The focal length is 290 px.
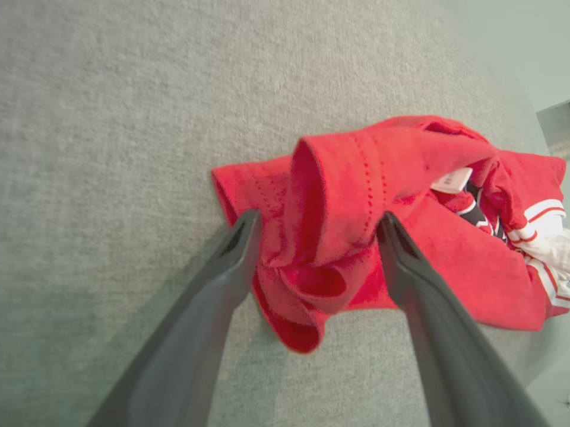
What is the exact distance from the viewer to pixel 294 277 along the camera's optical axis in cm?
11.0

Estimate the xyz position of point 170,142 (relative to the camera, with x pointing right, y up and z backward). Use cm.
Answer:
(-4.2, 2.6, -10.8)

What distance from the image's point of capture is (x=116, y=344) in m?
0.092

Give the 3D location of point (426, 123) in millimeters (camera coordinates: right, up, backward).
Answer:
(72, 46, -140)

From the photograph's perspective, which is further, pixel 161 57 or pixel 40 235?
pixel 161 57

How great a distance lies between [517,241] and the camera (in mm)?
225

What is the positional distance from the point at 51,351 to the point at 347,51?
197 mm

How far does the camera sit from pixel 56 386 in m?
0.084

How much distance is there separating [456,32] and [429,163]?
0.315 meters

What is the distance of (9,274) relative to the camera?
81mm

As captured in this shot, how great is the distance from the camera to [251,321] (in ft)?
0.378

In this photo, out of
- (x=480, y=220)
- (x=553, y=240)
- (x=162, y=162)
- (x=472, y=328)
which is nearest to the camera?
(x=472, y=328)

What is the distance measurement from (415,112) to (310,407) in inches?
7.77

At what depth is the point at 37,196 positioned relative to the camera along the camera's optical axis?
3.38 inches

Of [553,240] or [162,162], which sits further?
[553,240]

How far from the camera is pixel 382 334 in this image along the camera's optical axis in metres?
0.153

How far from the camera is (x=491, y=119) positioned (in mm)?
301

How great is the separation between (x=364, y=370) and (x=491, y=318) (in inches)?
4.71

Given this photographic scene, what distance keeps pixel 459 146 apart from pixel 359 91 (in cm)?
6.9

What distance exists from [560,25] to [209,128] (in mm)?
1031

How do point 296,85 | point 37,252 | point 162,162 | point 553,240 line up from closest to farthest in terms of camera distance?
point 37,252
point 162,162
point 296,85
point 553,240

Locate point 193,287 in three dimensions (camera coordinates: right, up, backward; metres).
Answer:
(-0.023, -0.018, -0.074)

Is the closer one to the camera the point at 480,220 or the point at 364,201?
the point at 364,201
